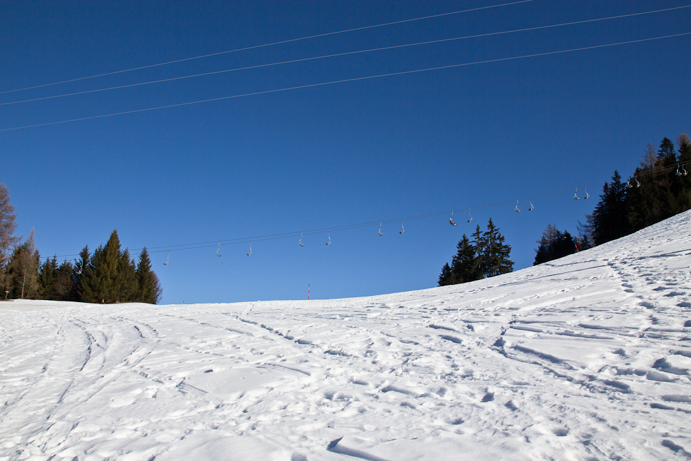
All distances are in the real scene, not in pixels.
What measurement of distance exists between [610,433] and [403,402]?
1.38 m

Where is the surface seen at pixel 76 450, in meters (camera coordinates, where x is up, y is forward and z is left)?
(-1.50, 2.32, 1.83)

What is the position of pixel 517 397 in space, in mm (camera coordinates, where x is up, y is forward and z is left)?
(-1340, 2742, -1382)

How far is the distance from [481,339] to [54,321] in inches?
543

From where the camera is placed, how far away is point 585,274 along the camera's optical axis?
9.25m

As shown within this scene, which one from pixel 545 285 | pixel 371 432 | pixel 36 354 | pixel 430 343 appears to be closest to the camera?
pixel 371 432

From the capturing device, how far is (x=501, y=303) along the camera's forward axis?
7.68 meters

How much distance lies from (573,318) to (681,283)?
2.88 metres

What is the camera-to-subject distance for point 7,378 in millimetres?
4324

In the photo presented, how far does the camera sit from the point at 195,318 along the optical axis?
9680mm

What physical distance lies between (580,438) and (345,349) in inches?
124

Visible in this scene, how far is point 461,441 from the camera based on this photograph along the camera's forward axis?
6.98 feet

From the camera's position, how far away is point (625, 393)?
2.62 meters

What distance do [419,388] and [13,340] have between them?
9365mm

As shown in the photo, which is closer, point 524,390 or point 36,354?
point 524,390

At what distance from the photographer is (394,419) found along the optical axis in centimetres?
252

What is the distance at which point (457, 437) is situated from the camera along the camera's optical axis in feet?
7.16

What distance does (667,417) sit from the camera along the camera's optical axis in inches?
87.5

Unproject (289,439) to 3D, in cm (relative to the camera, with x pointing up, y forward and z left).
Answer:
(-141, 230, 38)

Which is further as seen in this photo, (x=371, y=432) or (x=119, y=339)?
(x=119, y=339)

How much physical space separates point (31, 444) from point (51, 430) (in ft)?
0.66

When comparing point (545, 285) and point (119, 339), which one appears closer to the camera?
point (119, 339)

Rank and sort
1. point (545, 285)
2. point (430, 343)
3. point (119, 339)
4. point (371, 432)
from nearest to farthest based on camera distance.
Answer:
point (371, 432) < point (430, 343) < point (119, 339) < point (545, 285)
